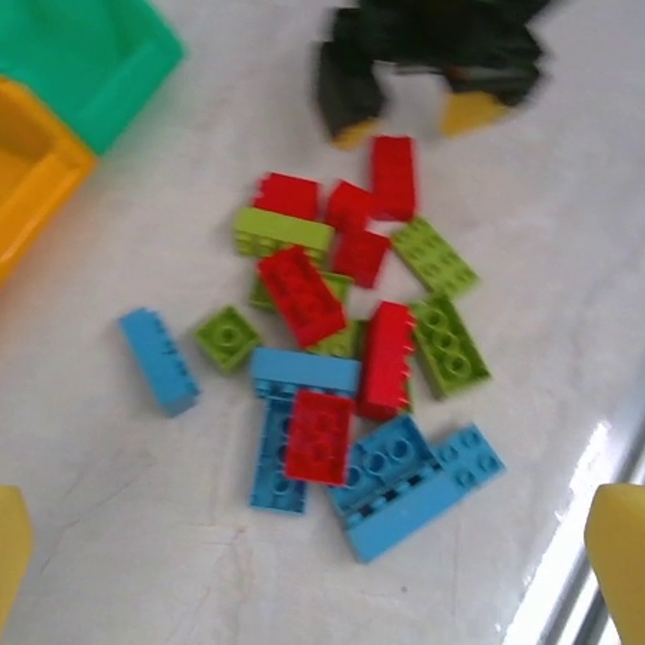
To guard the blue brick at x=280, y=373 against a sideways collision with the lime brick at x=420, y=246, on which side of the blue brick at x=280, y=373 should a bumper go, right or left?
Right
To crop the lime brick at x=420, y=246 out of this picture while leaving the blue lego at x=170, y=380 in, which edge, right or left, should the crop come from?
Right
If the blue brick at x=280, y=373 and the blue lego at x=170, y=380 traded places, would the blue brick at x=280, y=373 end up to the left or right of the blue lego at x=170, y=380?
Left
